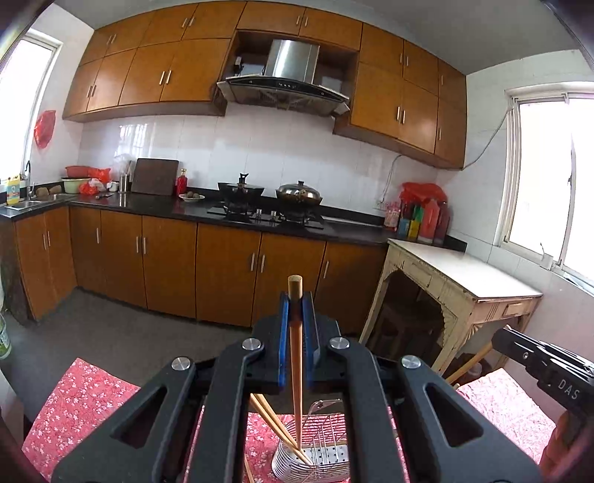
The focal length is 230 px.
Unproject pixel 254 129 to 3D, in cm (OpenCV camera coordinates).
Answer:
(-31.7, -83.8, 155.4)

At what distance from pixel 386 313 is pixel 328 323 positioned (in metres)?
1.250

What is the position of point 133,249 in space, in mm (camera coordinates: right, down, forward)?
(-995, 46, 1140)

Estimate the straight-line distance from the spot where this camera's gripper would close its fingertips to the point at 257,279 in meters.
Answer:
1.194

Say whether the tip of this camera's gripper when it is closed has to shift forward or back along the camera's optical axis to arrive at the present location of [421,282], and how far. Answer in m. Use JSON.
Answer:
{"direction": "forward", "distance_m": 0.786}

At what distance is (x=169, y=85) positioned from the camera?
3.495 feet

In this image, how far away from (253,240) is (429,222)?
1.273 m

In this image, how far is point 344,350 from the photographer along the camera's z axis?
72 millimetres

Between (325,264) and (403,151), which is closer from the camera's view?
(325,264)

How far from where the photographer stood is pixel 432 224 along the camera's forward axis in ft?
4.961

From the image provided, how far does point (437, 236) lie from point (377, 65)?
4.493ft

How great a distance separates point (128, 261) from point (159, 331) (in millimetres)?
479

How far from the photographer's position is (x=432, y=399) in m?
0.049

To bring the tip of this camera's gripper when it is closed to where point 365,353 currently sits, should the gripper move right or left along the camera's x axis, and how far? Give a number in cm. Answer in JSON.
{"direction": "right", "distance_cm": 2.4}

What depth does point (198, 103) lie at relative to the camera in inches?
45.76

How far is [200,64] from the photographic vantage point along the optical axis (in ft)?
3.465

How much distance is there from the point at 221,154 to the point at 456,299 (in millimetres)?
1700

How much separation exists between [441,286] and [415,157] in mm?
1329

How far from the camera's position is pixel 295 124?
62.11 inches

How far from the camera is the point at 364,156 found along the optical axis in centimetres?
170.1

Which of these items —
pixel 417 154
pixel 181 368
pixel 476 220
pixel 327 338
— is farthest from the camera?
pixel 417 154

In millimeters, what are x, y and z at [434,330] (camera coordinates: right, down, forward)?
(755, 489, 1023)

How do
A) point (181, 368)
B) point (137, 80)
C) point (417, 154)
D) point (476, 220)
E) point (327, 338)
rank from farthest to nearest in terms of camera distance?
point (417, 154) → point (476, 220) → point (137, 80) → point (327, 338) → point (181, 368)

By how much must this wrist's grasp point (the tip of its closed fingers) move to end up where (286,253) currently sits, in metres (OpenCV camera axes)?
(-0.057, 0.029, 1.133)

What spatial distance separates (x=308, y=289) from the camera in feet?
4.414

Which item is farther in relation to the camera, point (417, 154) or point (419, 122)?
point (417, 154)

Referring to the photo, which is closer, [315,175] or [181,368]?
[181,368]
